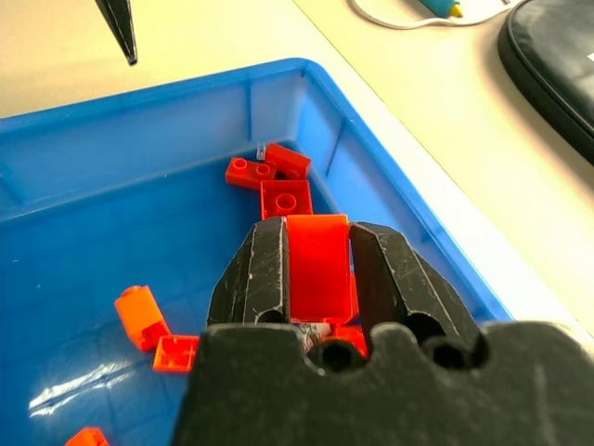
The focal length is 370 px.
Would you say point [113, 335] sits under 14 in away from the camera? yes
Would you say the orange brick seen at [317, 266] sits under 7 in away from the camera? yes
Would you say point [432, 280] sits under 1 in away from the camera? no
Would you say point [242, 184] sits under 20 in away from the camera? yes
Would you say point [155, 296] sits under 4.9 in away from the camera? no
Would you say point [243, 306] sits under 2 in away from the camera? no
